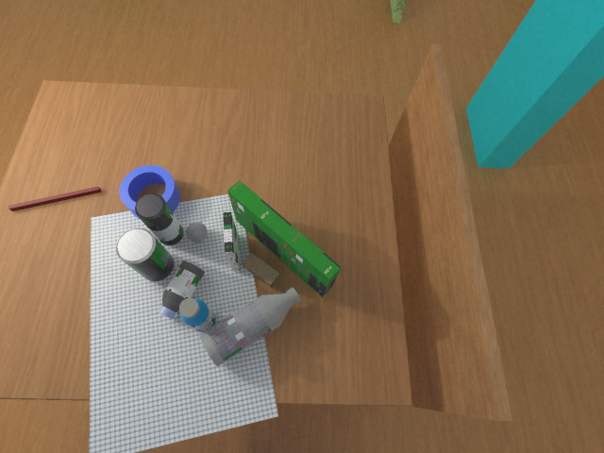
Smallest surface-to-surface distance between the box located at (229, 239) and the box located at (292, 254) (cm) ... 2.0
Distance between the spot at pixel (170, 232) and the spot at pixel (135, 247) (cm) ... 9.0
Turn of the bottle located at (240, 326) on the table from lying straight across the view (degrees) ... 33
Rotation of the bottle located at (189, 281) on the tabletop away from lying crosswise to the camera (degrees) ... 67
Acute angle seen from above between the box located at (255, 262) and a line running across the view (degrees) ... 36
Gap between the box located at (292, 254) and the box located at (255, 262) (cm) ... 2.5
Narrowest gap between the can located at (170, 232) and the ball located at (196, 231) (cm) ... 1.0
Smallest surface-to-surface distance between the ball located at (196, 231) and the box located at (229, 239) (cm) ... 4.6
